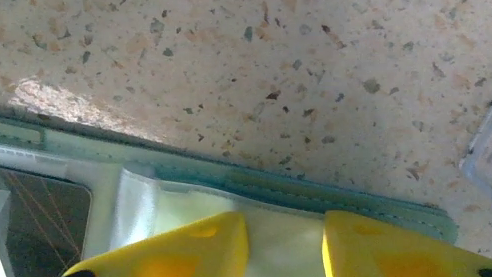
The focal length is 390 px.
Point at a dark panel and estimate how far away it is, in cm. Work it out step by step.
Pixel: (40, 224)
Edges: (7, 229), (90, 198)
Size in the image = sqrt((90 - 7)**2 + (229 - 198)**2) = 89 px
Real size ~ 2.2 cm
Depth = focal length * real size / size in the image = 390 * 2.2 / 89 = 9.6 cm
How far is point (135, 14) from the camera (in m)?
0.088
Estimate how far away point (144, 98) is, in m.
0.092
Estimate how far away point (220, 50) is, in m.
0.090
